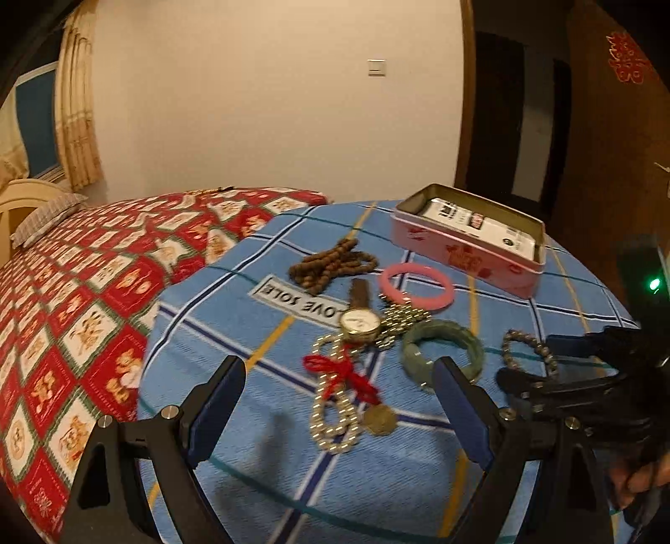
**Question:** Compare the depth of point (204, 237) and point (280, 401); which is closer to the camera?
**Answer:** Point (280, 401)

**Question:** I need the depth offset of point (493, 126) relative to point (338, 279), please. I need it in cm. Round it.
**Answer:** 172 centimeters

**Question:** How far away does point (179, 155) sit from the point where this was shot in cm? Round it.
**Answer:** 139 centimeters

**Question:** How far off is point (493, 126) from point (179, 155) in cm? Round it.
**Answer:** 296 centimeters

**Question:** Tell me the distance from the viewpoint to point (229, 276). I need it in cm. Round it.
**Answer:** 24 centimeters

